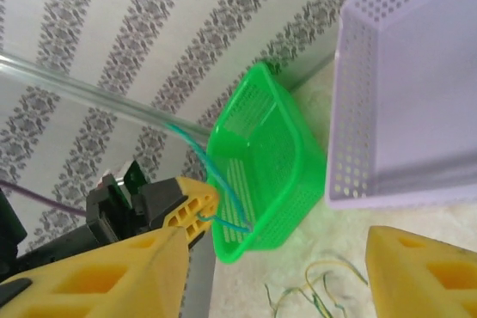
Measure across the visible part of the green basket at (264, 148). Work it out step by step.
True size ≈ 36.3 cm
Opposite edges: (260, 63), (272, 249)
Size in the image = √((272 - 260)² + (249 - 63)²) = 186 px
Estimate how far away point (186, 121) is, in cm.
95.2
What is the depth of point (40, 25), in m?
0.688
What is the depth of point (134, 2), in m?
0.636
